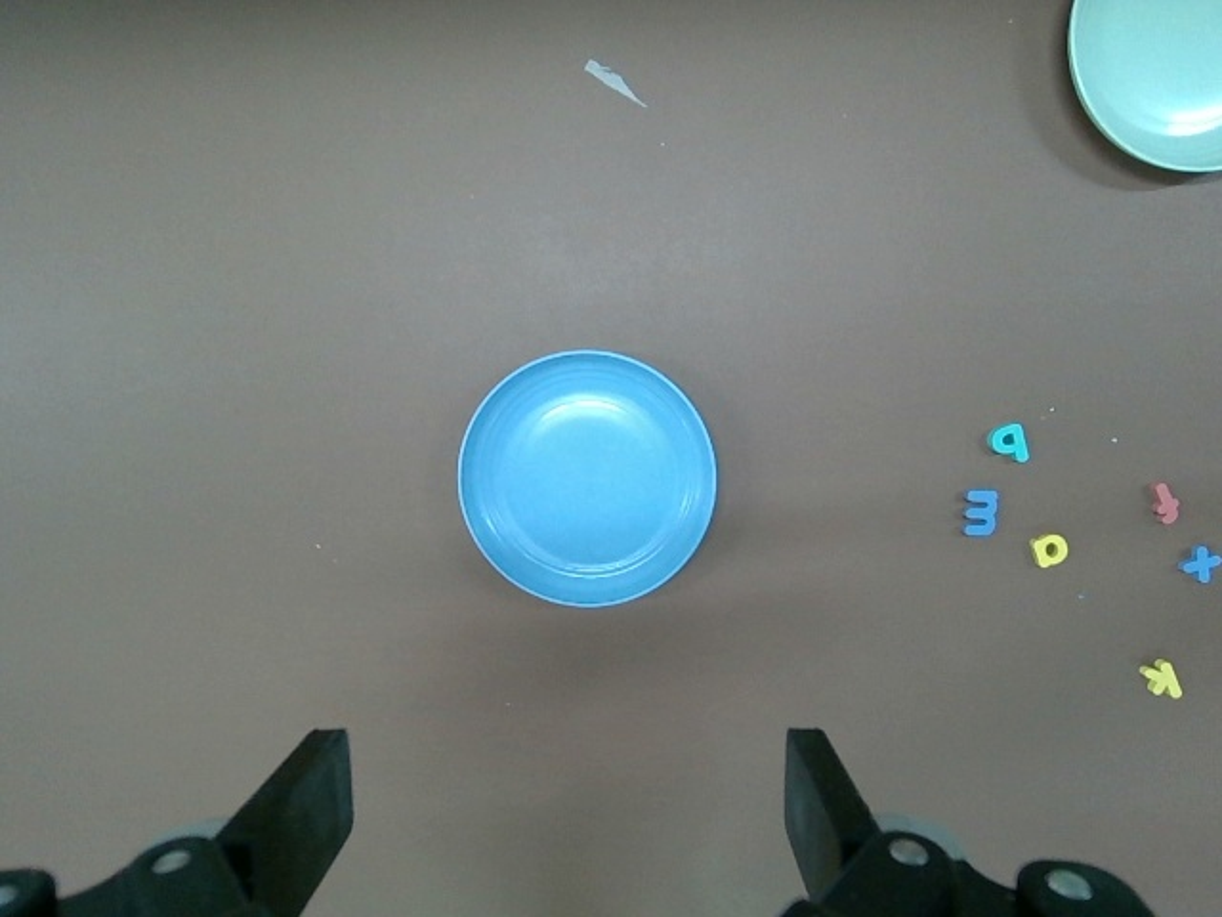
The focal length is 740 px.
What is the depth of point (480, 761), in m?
0.616
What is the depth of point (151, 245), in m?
0.570
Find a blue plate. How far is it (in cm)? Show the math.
Pixel: (587, 469)
Edges: (459, 479), (715, 479)
Size in pixels = 715 - 459 = 256 px
True size ≈ 19.4 cm
Depth = focal length · true size / size in pixels = 740 · 19.4 / 256 = 56.1 cm
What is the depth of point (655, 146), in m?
0.556
